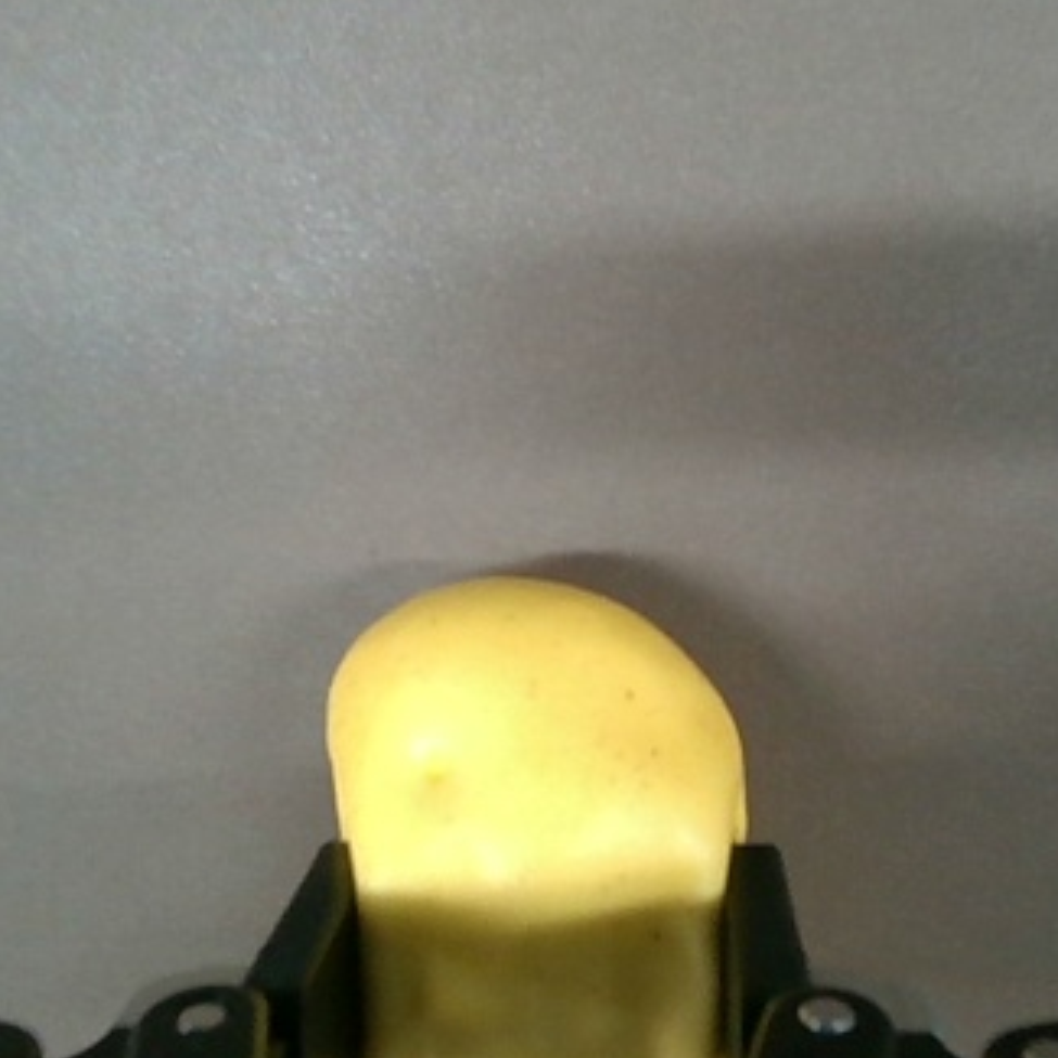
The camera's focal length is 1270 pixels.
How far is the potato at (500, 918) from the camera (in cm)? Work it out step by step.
Actual size ≈ 4.1 cm
Edges: (359, 918), (721, 918)
Size in the image = 721 - 359 = 362 px
Depth = focal length * actual size / size in the image = 1270 * 4.1 / 362 = 14.4 cm
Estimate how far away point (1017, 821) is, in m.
0.18
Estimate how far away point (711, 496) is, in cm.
17.5
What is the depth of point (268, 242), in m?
0.17
